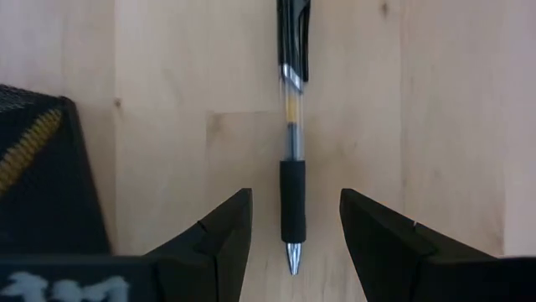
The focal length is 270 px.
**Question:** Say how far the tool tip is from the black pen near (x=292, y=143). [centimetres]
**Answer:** around 2.9 centimetres

